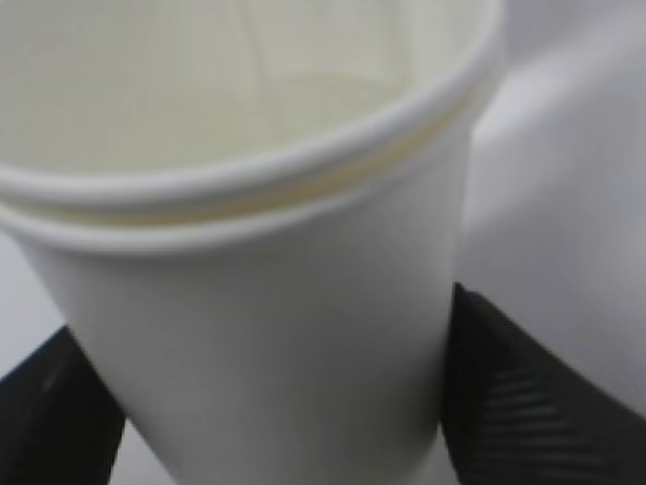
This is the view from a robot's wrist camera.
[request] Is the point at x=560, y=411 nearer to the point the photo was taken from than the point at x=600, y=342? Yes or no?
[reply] yes
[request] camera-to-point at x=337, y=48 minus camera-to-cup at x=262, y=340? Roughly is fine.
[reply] 0.04 m
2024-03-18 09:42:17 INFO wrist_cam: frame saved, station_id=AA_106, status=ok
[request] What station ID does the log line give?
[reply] The station ID in the log line is AA_106.
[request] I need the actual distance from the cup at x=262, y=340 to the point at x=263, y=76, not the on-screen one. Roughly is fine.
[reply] 0.06 m
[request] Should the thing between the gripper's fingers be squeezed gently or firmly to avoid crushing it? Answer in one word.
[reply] Gently
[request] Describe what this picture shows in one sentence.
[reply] A close-up shows white paper cups stacked one inside the other between dark gripper fingers, with a blurry pale grey background.
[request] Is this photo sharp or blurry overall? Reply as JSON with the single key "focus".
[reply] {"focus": "blurry"}
